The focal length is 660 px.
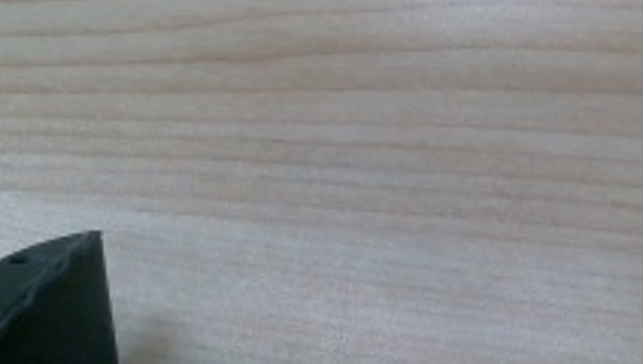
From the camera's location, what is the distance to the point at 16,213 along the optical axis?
0.372ft

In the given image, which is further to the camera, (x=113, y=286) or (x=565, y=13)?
(x=565, y=13)

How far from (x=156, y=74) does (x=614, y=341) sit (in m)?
0.092

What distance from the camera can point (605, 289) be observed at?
98mm

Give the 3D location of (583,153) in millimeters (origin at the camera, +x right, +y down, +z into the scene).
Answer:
(45, -5, 111)

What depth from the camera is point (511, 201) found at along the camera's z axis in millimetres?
107

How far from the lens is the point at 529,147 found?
0.369ft

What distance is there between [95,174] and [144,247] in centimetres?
1.7

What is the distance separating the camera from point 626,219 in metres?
0.104

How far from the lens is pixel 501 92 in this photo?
0.119 m

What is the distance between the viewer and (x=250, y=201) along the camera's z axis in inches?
4.38

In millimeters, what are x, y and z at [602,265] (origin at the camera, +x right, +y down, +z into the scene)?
(44, 13, 100)

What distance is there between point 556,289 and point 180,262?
59mm

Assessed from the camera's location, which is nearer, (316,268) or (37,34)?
(316,268)

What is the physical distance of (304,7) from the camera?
0.132m

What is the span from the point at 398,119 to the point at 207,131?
0.111ft

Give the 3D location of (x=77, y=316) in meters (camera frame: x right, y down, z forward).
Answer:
(-0.028, 0.015, 0.077)

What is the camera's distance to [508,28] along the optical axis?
0.126 m

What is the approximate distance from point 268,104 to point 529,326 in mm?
59

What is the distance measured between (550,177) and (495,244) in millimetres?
16

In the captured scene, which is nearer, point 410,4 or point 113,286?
point 113,286
